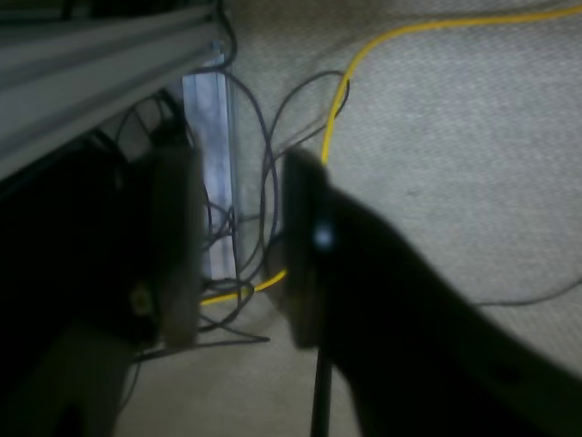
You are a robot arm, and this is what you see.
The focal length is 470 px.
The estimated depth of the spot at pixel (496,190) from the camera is 67.3 cm.
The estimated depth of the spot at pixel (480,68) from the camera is 61.0 cm.
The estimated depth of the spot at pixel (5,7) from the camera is 65.5 cm.
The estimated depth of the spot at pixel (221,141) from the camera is 67.3 cm.
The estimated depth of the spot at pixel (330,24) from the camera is 60.9 cm.
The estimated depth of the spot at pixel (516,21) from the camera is 58.3 cm.
